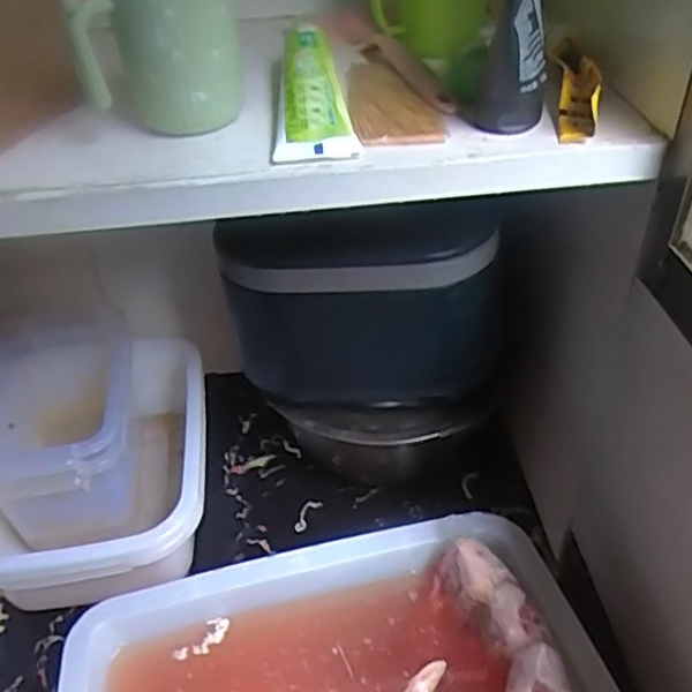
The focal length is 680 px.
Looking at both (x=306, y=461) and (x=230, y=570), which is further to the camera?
(x=306, y=461)

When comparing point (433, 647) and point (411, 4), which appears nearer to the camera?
point (411, 4)

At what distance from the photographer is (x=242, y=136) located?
0.40 meters

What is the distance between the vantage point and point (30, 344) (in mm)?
700

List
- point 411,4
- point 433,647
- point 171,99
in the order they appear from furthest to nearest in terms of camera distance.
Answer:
1. point 433,647
2. point 411,4
3. point 171,99

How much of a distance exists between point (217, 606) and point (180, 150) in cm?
35.1

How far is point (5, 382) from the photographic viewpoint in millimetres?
683

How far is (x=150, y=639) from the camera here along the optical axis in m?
0.54

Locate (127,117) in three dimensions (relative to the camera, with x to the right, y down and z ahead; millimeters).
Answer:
(-122, -128, 383)

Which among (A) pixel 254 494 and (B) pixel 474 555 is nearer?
(B) pixel 474 555

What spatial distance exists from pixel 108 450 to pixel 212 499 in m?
0.17

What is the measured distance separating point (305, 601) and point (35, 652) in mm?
279

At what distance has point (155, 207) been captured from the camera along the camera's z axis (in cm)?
38.5

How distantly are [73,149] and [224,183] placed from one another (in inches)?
3.29

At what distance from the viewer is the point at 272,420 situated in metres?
0.83

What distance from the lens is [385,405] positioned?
2.147ft

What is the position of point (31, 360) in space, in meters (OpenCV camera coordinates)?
(-0.323, 0.015, 0.702)

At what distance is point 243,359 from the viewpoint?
63.5 centimetres

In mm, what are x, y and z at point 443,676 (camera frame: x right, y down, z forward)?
(74, 249, 516)

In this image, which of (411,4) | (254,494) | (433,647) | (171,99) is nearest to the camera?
(171,99)

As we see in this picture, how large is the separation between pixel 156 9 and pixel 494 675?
48.7cm

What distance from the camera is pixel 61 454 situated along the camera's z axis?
0.58 metres

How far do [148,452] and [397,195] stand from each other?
1.637 feet
